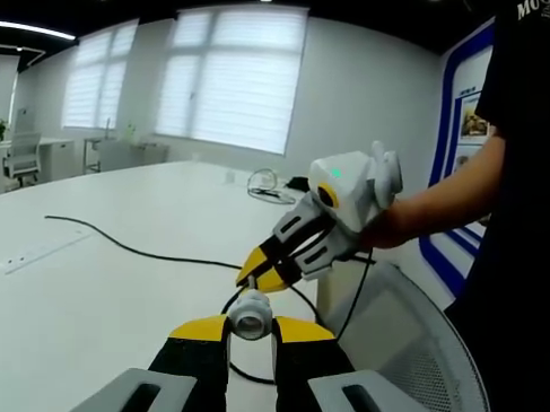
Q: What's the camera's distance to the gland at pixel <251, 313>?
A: 11.4 centimeters
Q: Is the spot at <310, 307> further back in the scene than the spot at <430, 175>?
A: nope
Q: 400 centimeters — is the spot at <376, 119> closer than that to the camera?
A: yep
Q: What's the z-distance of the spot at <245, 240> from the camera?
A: 70.4 centimeters
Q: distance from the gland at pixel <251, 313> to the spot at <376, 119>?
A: 247.2 centimeters
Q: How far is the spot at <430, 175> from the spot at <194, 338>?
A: 236.9 centimeters
